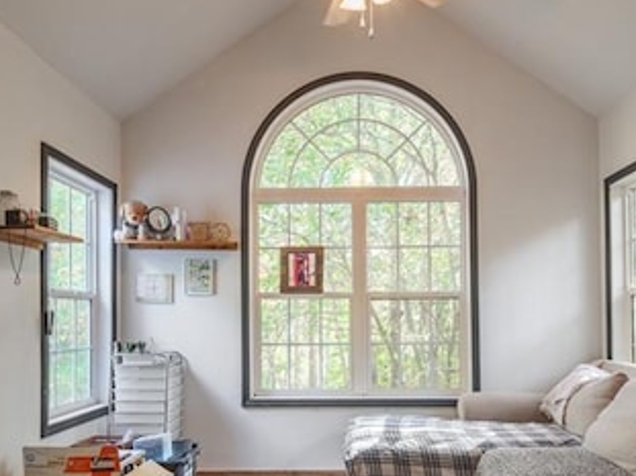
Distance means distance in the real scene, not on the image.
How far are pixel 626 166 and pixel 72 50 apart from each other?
3.33 metres

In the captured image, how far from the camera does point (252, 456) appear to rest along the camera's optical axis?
3762 mm

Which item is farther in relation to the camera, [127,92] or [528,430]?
[127,92]

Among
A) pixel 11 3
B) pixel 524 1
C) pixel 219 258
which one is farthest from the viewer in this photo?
pixel 219 258

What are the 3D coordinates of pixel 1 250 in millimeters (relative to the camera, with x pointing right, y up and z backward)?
(-1476, -79, -2733)

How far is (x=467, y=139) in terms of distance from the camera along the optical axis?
402 cm

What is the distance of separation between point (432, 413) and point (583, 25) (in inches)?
101

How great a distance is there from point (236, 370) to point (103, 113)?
1926 mm

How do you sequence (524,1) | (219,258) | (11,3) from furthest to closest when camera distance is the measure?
(219,258) > (524,1) > (11,3)

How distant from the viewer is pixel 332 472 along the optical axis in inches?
146

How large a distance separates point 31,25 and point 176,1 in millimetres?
798

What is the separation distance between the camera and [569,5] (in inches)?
124

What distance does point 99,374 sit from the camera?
3.71m

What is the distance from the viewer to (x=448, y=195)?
403 cm

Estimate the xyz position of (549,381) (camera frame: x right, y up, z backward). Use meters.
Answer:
(1.63, -1.01, -3.73)

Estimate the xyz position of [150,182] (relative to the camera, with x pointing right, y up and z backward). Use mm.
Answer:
(-1159, 356, -4083)

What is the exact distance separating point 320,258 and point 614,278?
6.64 feet

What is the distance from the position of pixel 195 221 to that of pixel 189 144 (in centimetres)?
55

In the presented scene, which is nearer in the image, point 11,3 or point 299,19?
point 11,3

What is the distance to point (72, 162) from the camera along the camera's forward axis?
3.44 meters

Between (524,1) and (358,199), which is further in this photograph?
(358,199)

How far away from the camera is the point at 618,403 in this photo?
2.59 m

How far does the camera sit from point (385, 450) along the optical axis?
9.34ft
